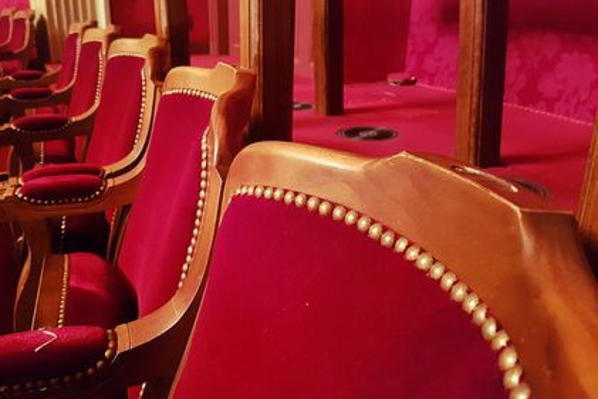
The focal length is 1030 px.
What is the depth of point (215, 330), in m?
1.625
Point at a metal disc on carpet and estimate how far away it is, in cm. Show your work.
Pixel: (368, 134)
Opposite edges: (337, 132), (397, 134)
Size in the image = √((397 − 337)² + (134 − 132)²) = 60 px
True size ≈ 17.8 cm
Distance from the camera = focal length × true size ÷ size in the image = 1030 × 17.8 ÷ 60 = 305.6 cm
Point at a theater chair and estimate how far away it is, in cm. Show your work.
Pixel: (100, 137)
Opposite edges: (54, 250), (151, 37)
Size in the image = √((151 − 54)² + (250 − 37)²) = 234 px
True size ≈ 65.8 cm
Distance from the camera = focal length × true size ÷ size in the image = 1030 × 65.8 ÷ 234 = 289.6 cm
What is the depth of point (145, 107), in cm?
275.4
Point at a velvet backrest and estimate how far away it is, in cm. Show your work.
Pixel: (165, 199)
Opposite edges: (142, 315), (188, 94)
Size in the image = √((188 − 142)² + (315 − 94)²) = 226 px
True size ≈ 47.2 cm
Distance from the camera = focal length × true size ÷ size in the image = 1030 × 47.2 ÷ 226 = 215.1 cm
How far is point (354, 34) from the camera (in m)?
4.105
